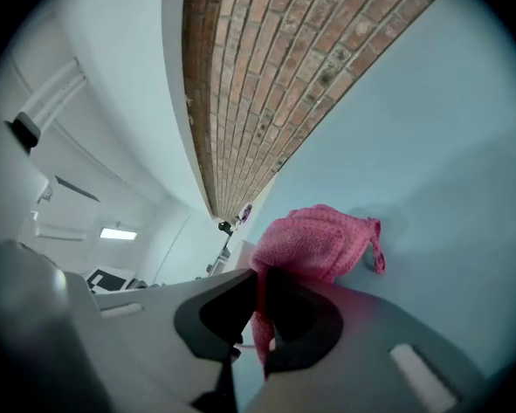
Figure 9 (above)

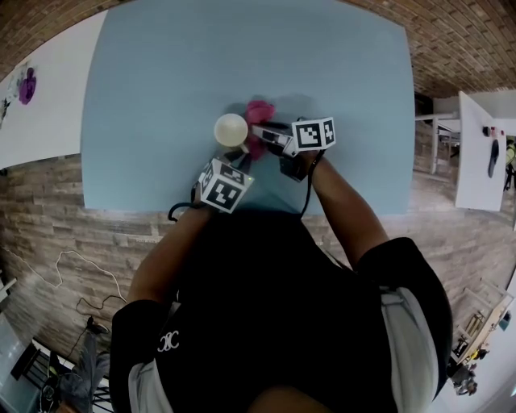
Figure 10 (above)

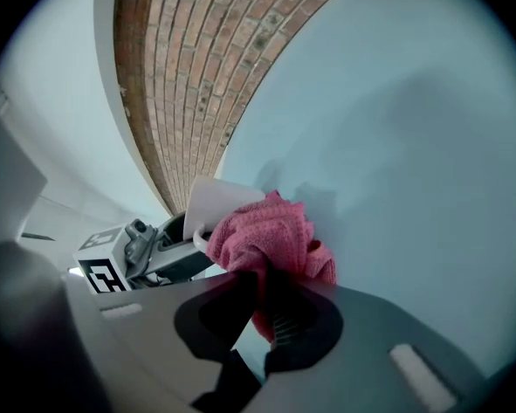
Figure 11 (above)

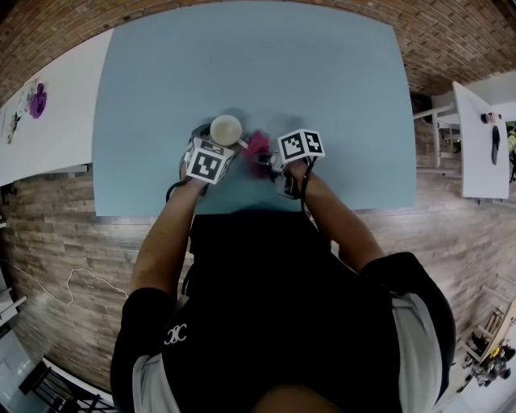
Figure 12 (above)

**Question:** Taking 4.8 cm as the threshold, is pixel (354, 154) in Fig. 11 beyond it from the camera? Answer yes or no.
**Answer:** Yes

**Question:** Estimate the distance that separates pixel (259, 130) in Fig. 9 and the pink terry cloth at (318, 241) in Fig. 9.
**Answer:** About 66.5 cm

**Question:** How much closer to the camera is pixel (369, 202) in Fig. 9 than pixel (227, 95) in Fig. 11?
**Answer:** 36.6 cm

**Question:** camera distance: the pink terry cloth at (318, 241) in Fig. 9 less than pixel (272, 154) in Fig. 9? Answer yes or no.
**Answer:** Yes

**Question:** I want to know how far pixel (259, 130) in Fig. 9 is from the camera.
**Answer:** About 61.0 cm

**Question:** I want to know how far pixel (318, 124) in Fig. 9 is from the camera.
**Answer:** About 45.1 cm

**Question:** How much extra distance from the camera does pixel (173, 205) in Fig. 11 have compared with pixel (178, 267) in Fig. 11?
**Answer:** About 233.0 cm

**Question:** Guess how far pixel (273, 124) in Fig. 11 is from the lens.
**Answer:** About 20.7 cm

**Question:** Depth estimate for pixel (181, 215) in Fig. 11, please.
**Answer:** About 18.0 cm

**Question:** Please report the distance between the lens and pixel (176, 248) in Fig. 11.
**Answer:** About 12.2 cm

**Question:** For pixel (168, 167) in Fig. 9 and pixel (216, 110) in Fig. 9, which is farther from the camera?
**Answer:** Pixel (168, 167) in Fig. 9

